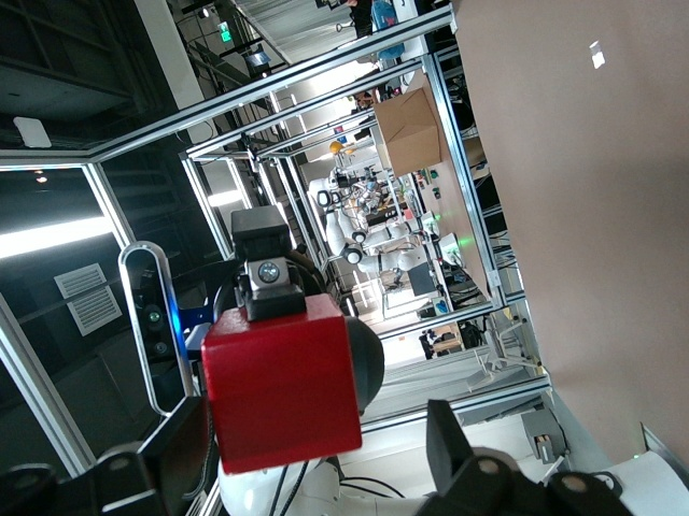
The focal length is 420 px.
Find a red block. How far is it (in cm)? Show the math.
Position in the image: (278, 373)
Edge pixels: (209, 395), (351, 370)
Size in the image = √((351 - 209)² + (395 - 370)²) = 144 px
Actual size ≈ 5.2 cm
Depth = focal length × actual size / size in the image = 420 × 5.2 / 144 = 15.2 cm
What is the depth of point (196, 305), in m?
0.306
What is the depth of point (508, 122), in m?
0.937
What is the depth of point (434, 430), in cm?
13.6
